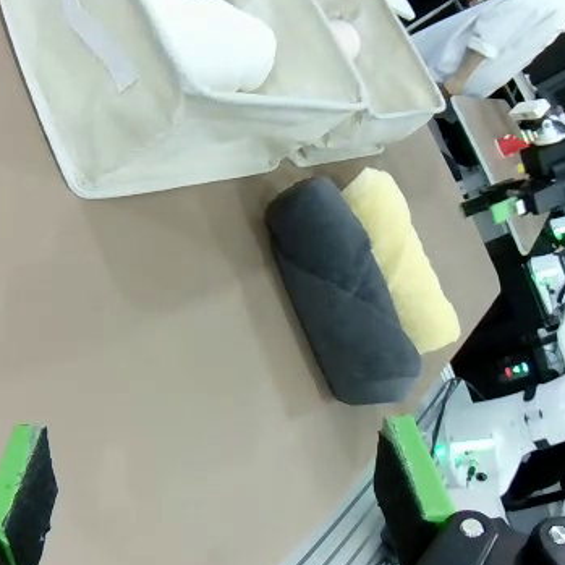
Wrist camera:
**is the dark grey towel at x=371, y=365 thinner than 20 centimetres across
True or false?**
True

